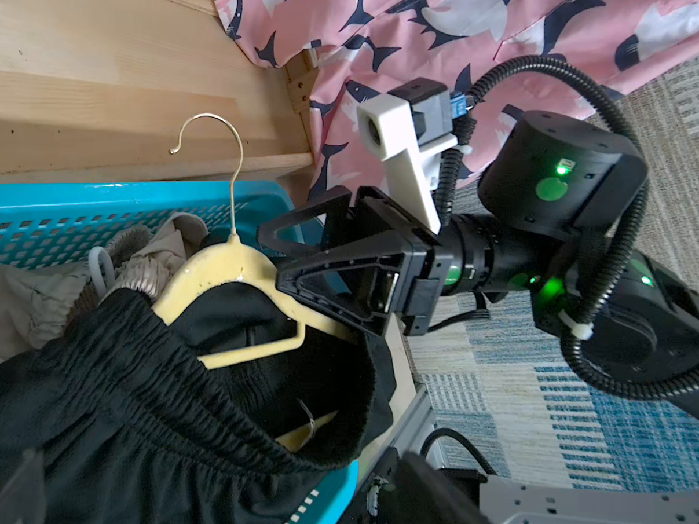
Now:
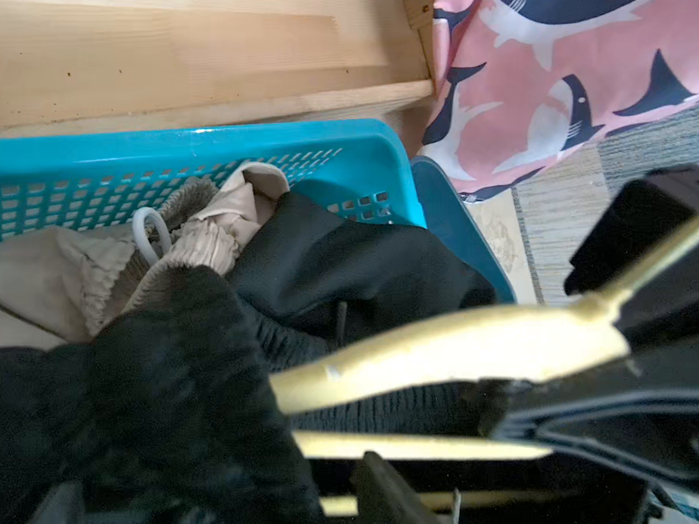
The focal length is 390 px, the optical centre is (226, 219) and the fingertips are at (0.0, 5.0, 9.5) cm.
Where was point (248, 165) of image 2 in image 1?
[177, 214]
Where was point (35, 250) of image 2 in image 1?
out of view
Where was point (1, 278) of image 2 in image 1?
out of view
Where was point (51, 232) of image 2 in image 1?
[0, 270]
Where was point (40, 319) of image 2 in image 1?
out of view
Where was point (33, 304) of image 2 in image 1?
out of view
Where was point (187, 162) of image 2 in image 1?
[129, 209]
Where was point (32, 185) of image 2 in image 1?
[1, 223]
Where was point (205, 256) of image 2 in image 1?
[153, 283]
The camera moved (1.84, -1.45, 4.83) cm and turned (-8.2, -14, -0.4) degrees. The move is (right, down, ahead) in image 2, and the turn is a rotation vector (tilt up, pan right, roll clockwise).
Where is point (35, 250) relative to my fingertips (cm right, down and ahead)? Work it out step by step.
In image 1: out of view, so can't triangulate
Depth ≈ 20.4 cm
Right of the camera = (x − centre x) × depth ÷ focal length = (35 − 226) × 20.4 ÷ 390 = -10.0 cm
Down from the camera = (y − centre y) × depth ÷ focal length = (250 − 219) × 20.4 ÷ 390 = 1.6 cm
From the fingertips = (right, down, depth) − fingertips = (-10.0, 1.6, 20.4) − (0.0, 5.0, 9.5) = (-10.0, -3.4, 10.9) cm
Would closing now pinch that exact spot? no
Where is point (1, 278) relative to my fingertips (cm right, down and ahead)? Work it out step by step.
In image 1: out of view, so can't triangulate
Depth ≈ 19.6 cm
Right of the camera ≈ -11.3 cm
Down from the camera ≈ 2.8 cm
From the fingertips = (right, down, depth) − fingertips = (-11.3, 2.8, 19.6) − (0.0, 5.0, 9.5) = (-11.3, -2.2, 10.1) cm
Would closing now pinch that exact spot? no
